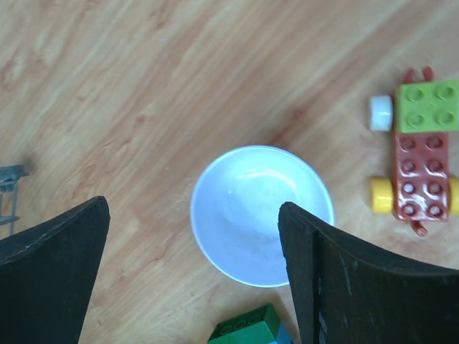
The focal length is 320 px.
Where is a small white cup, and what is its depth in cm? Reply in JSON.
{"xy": [258, 177], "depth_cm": 27.1}
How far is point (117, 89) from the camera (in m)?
0.341
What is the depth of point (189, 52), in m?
0.307
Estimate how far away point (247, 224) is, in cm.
28.4
